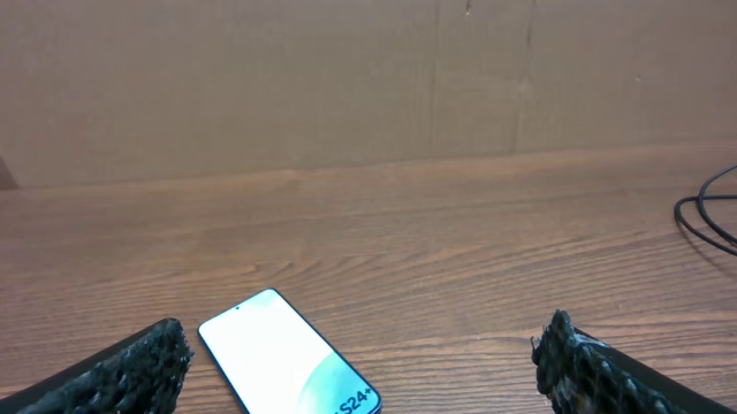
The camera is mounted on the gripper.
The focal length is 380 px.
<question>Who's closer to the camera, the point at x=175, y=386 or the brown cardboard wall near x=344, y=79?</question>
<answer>point at x=175, y=386</answer>
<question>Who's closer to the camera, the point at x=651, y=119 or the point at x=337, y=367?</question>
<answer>point at x=337, y=367</answer>
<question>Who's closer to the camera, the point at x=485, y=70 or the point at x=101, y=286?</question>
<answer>point at x=101, y=286</answer>
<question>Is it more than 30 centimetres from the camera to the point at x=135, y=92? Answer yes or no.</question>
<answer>Yes</answer>
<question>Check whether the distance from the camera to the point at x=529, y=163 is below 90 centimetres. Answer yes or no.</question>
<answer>Yes</answer>
